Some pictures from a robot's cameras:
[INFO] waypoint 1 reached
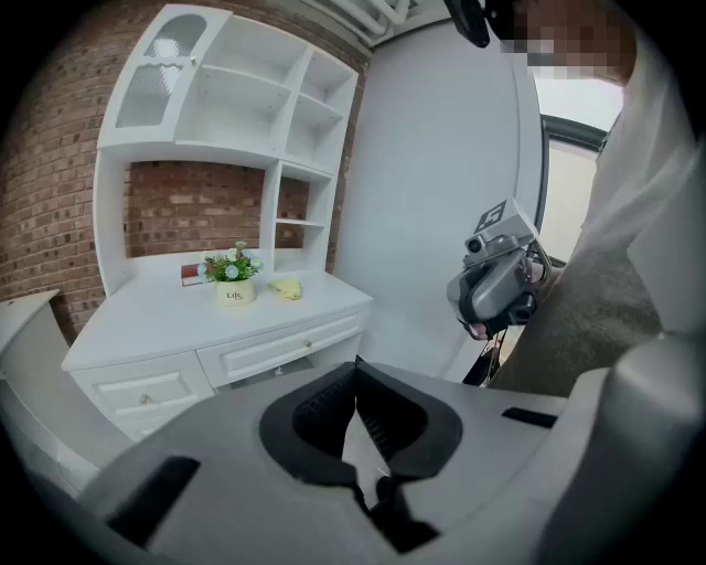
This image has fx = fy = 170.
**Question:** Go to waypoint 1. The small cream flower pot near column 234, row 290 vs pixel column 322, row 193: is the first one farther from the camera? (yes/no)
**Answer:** no

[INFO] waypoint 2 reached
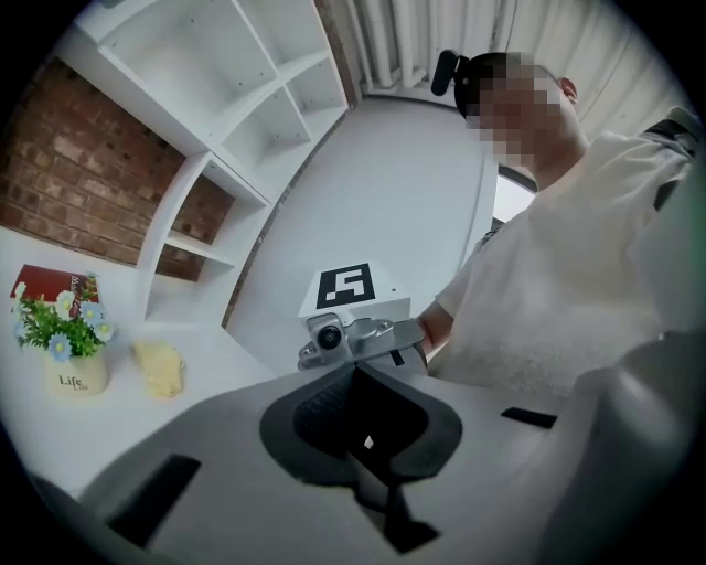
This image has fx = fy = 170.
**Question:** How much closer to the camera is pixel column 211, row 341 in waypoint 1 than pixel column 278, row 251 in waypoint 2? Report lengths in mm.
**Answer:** 583 mm

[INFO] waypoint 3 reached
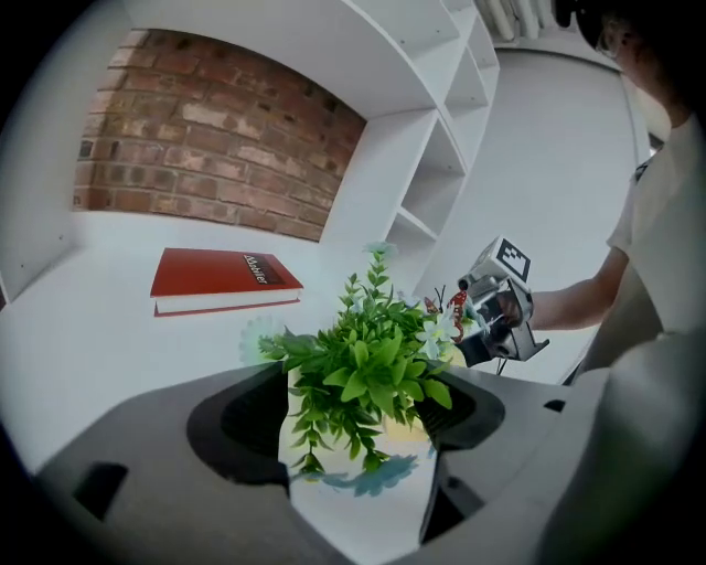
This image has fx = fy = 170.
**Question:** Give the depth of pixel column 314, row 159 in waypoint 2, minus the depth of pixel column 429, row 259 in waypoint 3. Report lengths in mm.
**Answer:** 436 mm

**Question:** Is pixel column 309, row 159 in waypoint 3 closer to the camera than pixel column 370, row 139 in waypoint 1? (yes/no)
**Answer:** yes

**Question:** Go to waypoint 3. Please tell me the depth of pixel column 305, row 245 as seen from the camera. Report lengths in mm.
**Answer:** 500 mm

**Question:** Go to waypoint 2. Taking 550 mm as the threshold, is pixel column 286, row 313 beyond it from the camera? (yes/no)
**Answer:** yes

